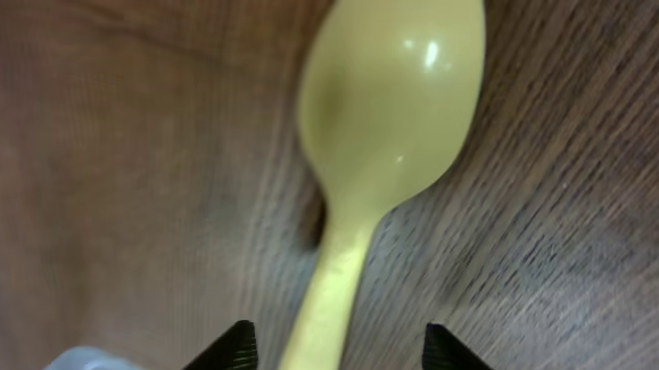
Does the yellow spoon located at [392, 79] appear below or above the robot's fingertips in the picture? above
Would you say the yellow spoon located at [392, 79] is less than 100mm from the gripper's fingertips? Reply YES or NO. YES
